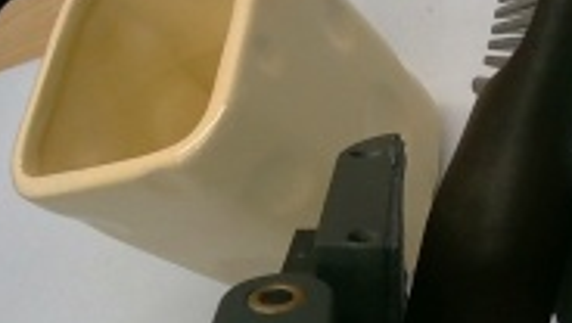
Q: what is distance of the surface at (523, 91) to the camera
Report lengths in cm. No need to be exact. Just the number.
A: 8
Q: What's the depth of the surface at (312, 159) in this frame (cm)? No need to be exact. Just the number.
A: 18
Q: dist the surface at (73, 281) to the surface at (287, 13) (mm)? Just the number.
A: 228
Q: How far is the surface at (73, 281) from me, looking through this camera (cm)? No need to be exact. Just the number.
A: 36
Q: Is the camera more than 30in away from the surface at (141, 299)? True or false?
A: False.
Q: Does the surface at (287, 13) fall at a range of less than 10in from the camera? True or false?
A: True.
